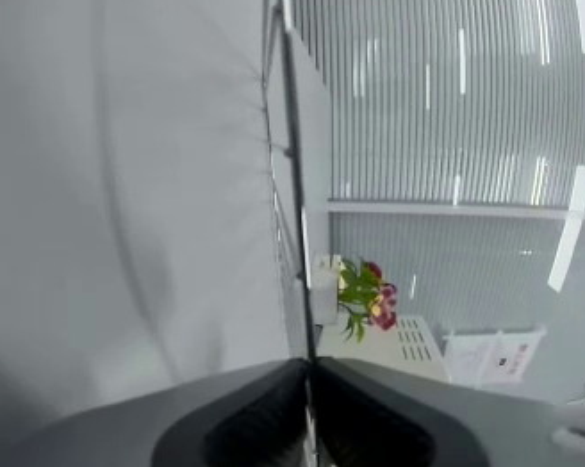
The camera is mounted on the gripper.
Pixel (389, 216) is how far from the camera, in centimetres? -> about 86.1 centimetres
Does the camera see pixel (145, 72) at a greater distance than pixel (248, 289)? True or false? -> false
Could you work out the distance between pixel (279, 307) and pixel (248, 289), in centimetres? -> about 10.4 centimetres
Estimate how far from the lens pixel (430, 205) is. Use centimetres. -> about 80.2 centimetres
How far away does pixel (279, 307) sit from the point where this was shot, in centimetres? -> about 31.7 centimetres
